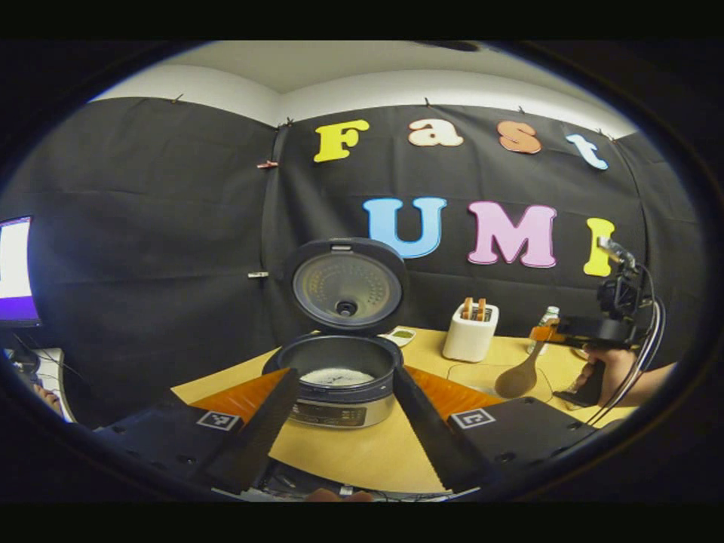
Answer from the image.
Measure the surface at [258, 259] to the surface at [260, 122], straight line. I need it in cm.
Just about 85.1 cm.
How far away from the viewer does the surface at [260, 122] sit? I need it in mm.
Its depth is about 955 mm.
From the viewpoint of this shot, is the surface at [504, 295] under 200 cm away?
yes
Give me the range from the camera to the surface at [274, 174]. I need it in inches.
41.2 in, roughly.
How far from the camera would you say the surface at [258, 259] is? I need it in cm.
It's about 110.4 cm away.
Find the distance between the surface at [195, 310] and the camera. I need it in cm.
The surface at [195, 310] sits about 81.9 cm away.
